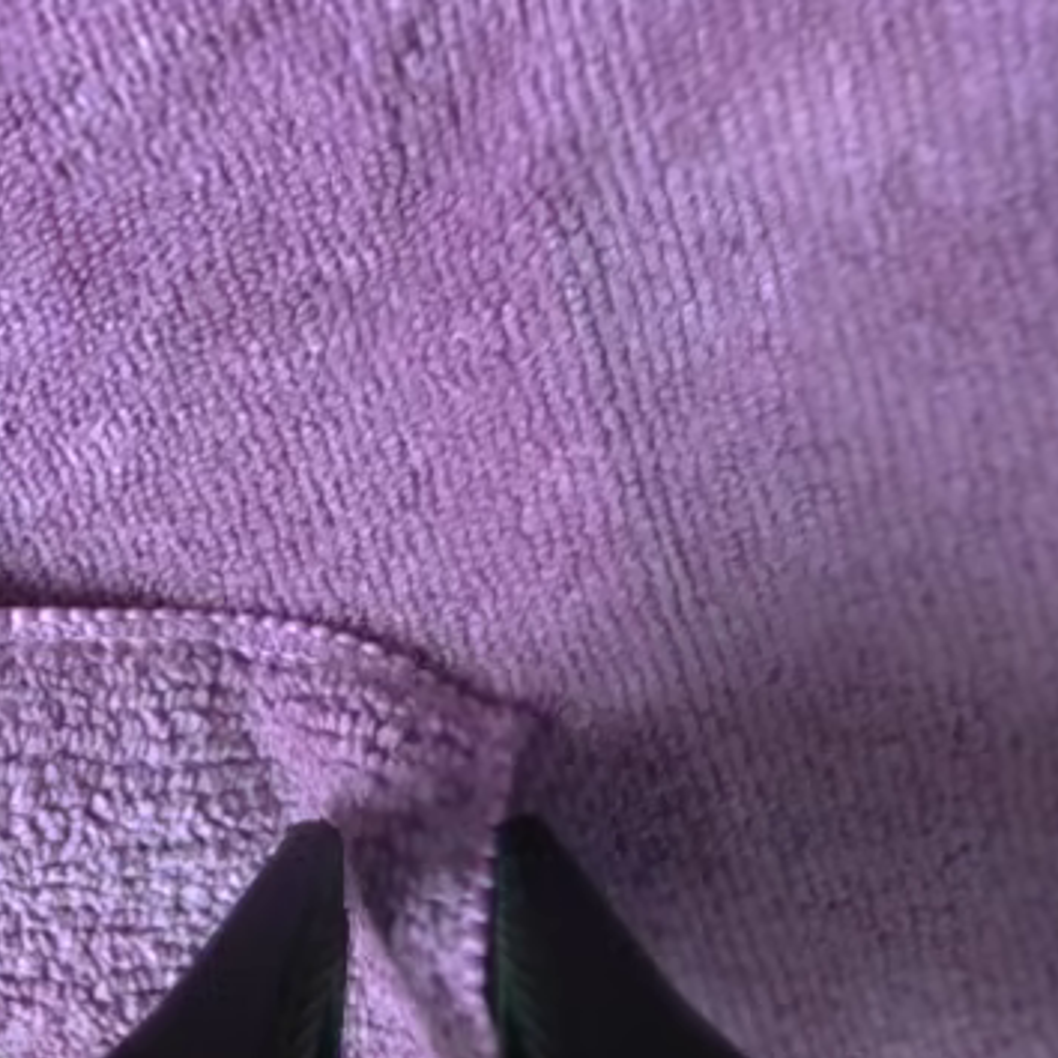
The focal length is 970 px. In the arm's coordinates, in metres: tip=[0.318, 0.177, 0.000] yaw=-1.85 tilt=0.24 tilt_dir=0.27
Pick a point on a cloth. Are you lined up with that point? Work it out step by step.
Cloth: at (730, 363)
Spot straight below the gripper: (409, 868)
Gap right in the image ~ 0.029 m
Gap up in the image ~ 0.051 m
Image right, in the arm's axes = (cos(yaw), sin(yaw)) = (cos(-1.85), sin(-1.85)) = (-0.276, -0.961)
Image up, in the arm's axes = (-sin(yaw), cos(yaw)) = (0.961, -0.276)
Move = gap right * image right + gap up * image up = 0.029 * (-0.276, -0.961) + 0.051 * (0.961, -0.276) = (0.041, -0.042) m
New position = tip + move = (0.318, 0.177) + (0.041, -0.042) = (0.359, 0.135) m
Distance to move = sqrt(0.041**2 + (-0.042)**2) = 0.059 m
Lined up (within 0.02 m)? 0.059 >= 0.02, so no
